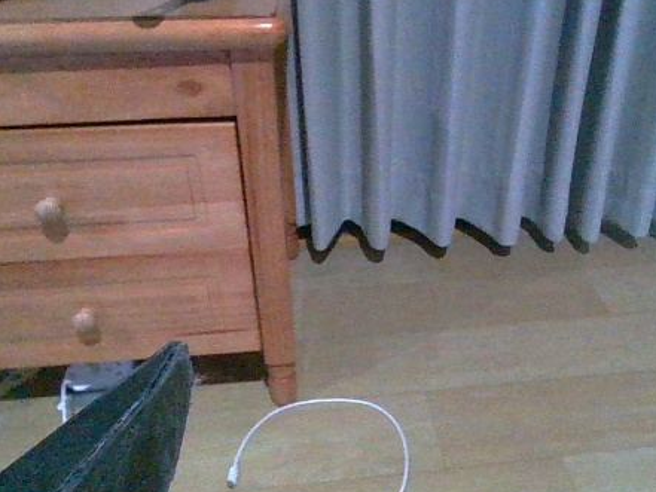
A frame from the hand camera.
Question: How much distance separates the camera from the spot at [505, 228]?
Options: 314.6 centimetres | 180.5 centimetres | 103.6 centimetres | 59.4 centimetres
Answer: 103.6 centimetres

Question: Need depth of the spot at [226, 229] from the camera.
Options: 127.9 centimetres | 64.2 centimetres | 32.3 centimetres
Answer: 64.2 centimetres

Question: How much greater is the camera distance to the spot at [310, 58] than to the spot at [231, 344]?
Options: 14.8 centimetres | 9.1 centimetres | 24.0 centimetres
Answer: 14.8 centimetres

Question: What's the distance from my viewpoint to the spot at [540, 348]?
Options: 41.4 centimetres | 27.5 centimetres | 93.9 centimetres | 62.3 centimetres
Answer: 93.9 centimetres

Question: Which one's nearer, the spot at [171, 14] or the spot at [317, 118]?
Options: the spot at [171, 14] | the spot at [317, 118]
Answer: the spot at [171, 14]

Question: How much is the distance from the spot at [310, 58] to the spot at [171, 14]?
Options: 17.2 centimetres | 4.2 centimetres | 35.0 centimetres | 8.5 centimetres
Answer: 35.0 centimetres

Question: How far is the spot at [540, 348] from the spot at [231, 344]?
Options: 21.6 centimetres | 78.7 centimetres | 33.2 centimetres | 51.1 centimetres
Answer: 51.1 centimetres

